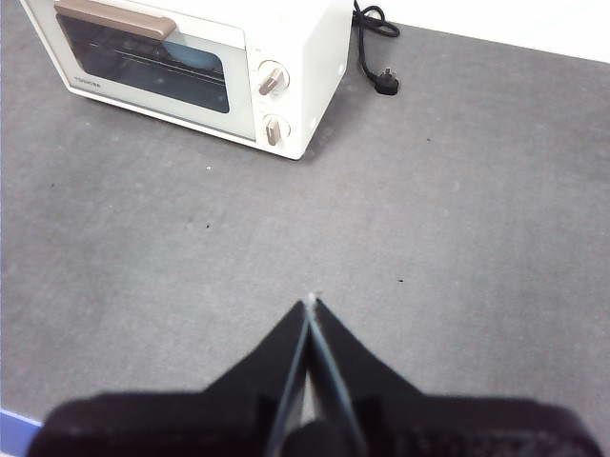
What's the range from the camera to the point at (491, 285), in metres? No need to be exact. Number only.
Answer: 0.51
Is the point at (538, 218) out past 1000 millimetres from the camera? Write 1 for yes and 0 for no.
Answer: 0
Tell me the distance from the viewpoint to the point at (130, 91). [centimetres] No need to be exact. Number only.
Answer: 59
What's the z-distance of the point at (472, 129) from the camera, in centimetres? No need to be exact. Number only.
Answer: 66
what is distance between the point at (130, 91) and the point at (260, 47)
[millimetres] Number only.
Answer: 245
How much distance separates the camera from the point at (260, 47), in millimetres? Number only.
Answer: 445
